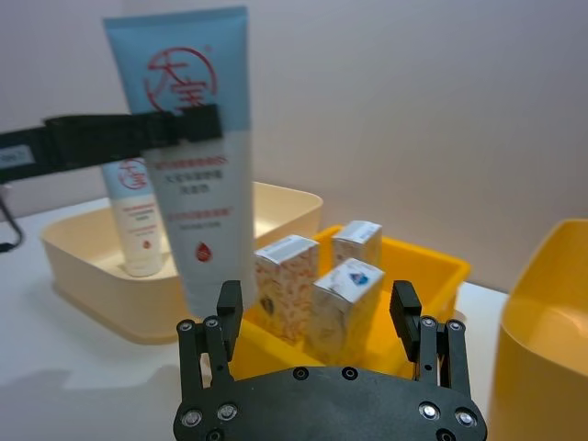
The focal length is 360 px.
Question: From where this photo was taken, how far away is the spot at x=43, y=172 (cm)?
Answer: I'd estimate 18.7 cm.

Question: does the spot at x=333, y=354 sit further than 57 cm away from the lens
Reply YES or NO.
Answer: NO

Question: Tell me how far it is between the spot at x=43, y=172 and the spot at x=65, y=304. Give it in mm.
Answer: Approximately 307 mm.

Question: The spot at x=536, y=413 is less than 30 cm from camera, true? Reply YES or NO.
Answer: YES

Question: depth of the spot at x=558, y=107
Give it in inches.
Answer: Depth: 15.3 in.

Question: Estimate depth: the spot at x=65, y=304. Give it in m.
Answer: That's 0.428 m.

